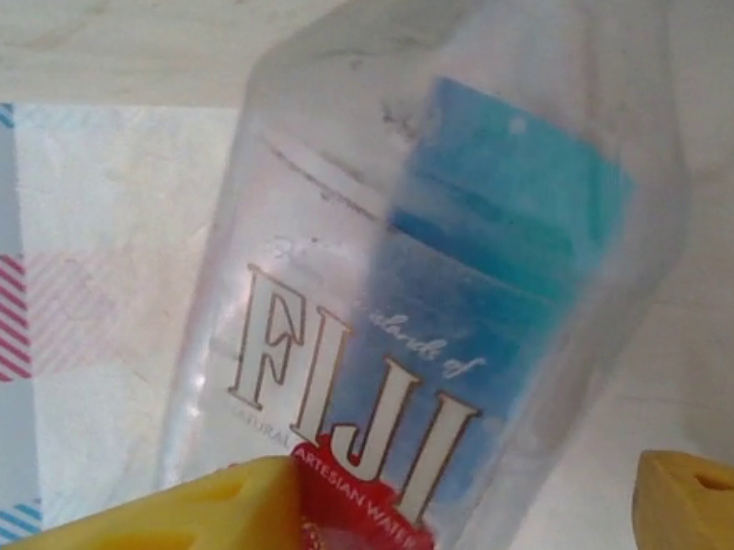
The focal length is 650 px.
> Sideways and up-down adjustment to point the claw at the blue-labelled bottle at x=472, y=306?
Right 0.0 centimetres / up 2.8 centimetres
